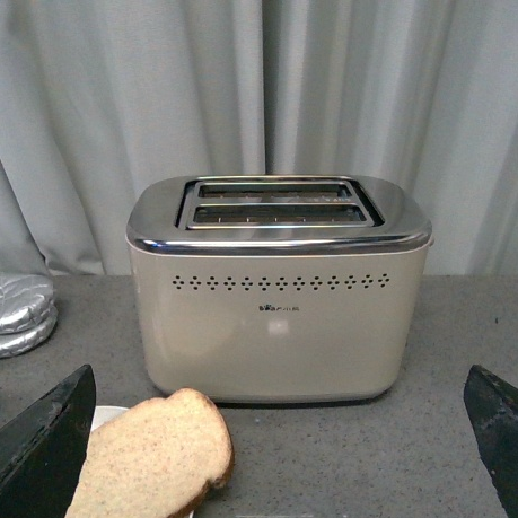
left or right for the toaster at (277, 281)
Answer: right
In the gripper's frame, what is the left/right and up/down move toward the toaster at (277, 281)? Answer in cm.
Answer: 2.4 cm right, 10.8 cm down
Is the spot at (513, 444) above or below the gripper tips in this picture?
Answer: below
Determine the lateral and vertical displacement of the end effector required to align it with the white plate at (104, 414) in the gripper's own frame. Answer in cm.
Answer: 12.7 cm left, 24.3 cm down
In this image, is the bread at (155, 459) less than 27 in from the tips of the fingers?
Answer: yes
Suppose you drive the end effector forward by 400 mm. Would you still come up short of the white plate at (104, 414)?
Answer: no
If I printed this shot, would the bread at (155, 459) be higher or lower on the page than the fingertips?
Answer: lower
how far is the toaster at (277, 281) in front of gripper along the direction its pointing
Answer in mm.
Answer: 223 mm
